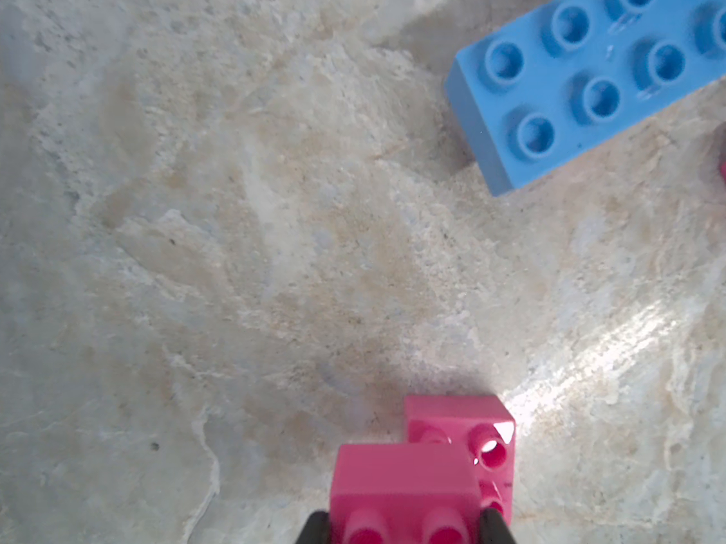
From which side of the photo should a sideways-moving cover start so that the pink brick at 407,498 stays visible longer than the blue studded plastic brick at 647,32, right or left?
Right.
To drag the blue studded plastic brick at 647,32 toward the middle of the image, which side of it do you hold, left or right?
Left.
